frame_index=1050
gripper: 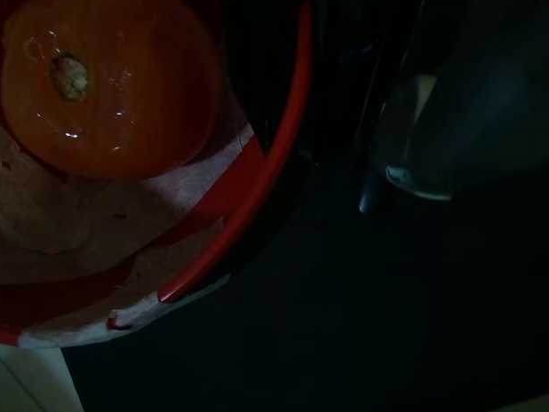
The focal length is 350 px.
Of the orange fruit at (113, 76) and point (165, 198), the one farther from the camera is point (165, 198).
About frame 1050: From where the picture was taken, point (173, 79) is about 9 cm away.
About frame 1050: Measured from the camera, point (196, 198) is 13 cm away.
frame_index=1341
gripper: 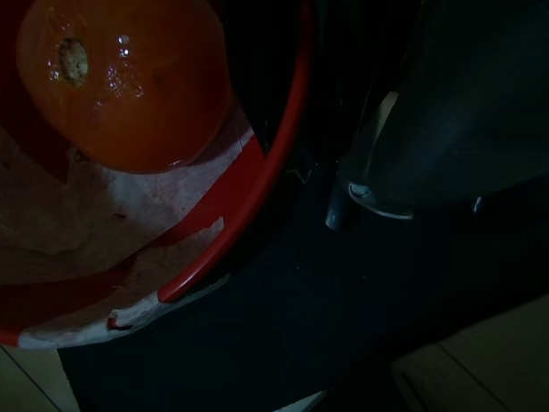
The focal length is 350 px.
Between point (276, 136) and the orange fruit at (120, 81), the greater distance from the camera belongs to the orange fruit at (120, 81).
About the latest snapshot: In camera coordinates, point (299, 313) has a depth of 60 cm.
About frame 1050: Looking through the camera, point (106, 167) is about 10 cm away.
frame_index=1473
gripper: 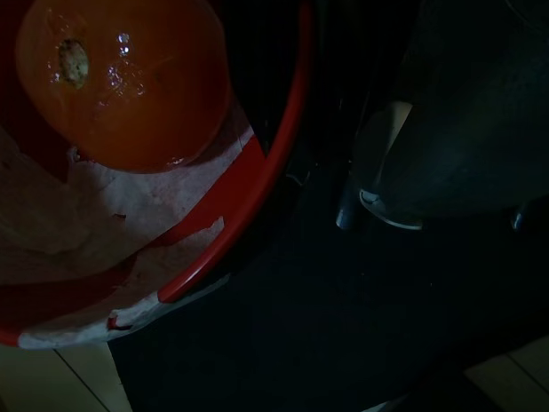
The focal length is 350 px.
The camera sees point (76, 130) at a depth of 11 cm.
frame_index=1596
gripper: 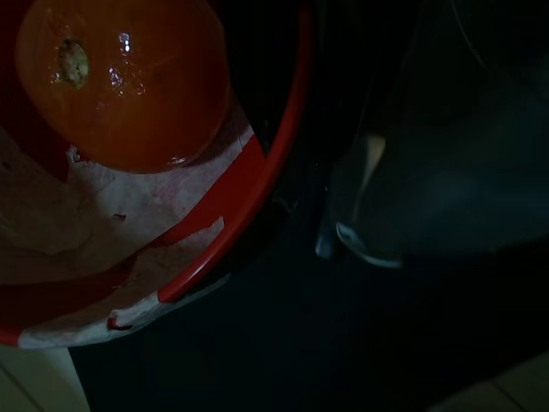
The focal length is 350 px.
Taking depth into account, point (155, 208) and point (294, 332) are 48 cm apart.
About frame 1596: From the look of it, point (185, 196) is 14 cm from the camera.
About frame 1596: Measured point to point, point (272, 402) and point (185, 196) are 53 cm apart.
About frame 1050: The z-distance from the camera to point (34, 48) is 9 cm.
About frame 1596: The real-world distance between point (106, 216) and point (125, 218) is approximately 1 cm.
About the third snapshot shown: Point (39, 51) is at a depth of 11 cm.
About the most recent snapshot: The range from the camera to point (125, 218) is 15 cm.
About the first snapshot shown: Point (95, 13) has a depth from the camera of 9 cm.
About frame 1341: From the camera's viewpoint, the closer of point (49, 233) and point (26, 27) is point (26, 27).
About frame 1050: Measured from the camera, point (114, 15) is 9 cm away.
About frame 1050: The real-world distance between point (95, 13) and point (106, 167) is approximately 4 cm.
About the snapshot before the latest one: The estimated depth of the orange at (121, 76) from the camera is 10 cm.
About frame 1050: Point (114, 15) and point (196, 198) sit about 6 cm from each other.
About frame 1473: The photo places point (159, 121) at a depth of 10 cm.
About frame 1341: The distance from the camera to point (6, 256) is 12 cm.
